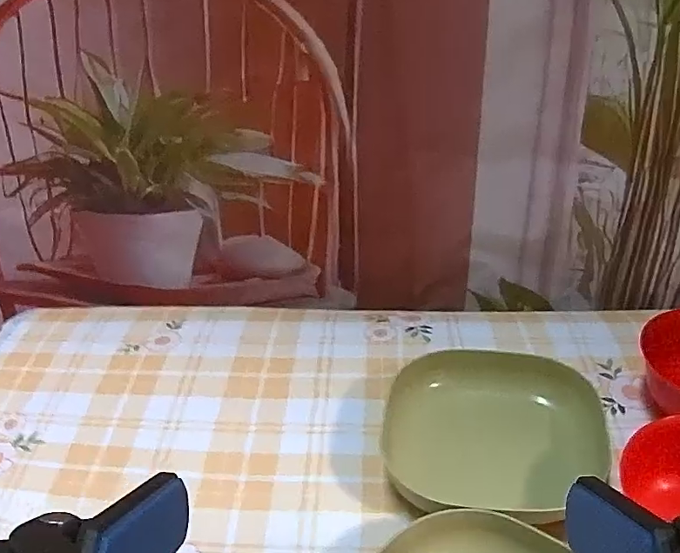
Question: Depth to the surface at (481,170), please. I need it in centimeters.
Answer: 55.5 centimetres

Question: What's the z-distance of the surface at (312,303) from the camera, in centimeters?
Answer: 64.7 centimetres

Question: Depth reading at the checked tablecloth at (212,402), in centimeters?
Answer: 45.2 centimetres

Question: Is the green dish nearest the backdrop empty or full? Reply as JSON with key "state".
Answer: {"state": "empty"}

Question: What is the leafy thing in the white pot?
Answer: It is a potted plant pictured on the backdrop.

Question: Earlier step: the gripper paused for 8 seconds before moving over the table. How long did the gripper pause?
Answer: The gripper paused for 8 seconds.

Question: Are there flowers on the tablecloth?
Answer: Yes, small printed flowers.

